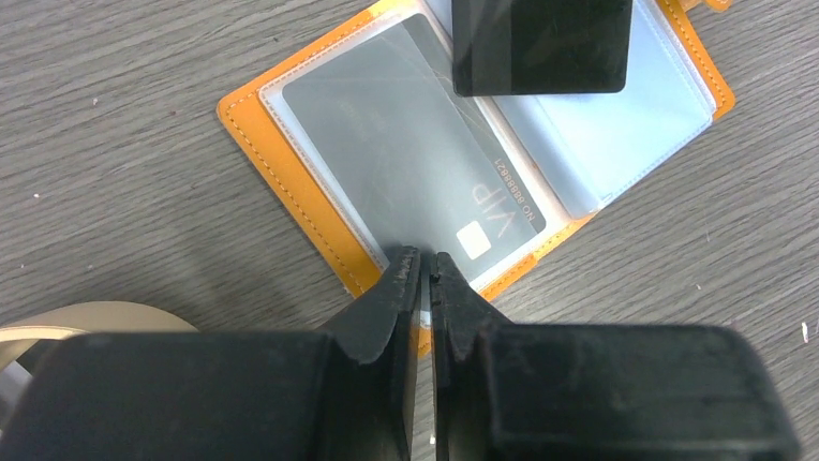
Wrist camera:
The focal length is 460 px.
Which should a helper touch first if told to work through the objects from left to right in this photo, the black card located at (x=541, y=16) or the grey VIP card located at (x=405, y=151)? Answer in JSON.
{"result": "the grey VIP card"}
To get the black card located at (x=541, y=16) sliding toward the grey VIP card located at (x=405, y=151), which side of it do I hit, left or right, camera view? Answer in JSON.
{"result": "right"}
